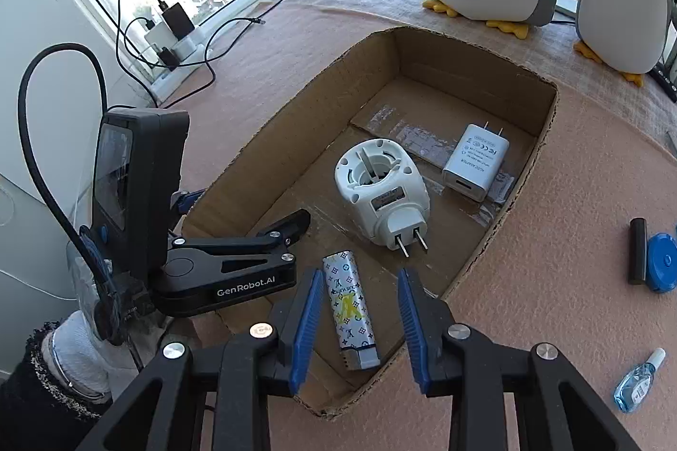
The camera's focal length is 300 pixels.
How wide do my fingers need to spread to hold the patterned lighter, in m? 0.023 m or so.
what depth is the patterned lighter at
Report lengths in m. Depth: 0.185 m.
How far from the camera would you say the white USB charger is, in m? Somewhere near 0.195 m.
